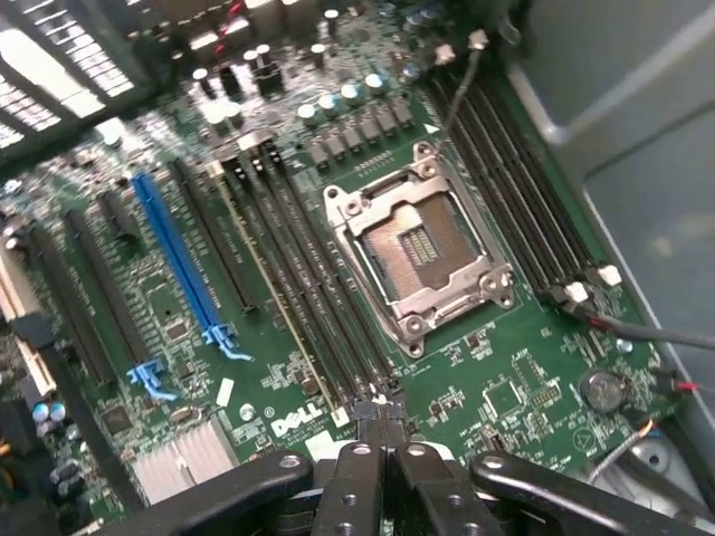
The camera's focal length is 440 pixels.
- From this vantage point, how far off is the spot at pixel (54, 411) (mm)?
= 218
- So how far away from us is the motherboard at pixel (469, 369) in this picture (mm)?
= 235
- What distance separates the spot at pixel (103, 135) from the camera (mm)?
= 240
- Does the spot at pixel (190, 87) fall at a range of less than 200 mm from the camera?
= no
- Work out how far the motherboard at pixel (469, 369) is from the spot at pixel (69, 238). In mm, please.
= 224
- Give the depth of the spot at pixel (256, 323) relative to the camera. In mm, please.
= 234
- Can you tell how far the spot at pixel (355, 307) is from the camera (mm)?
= 230
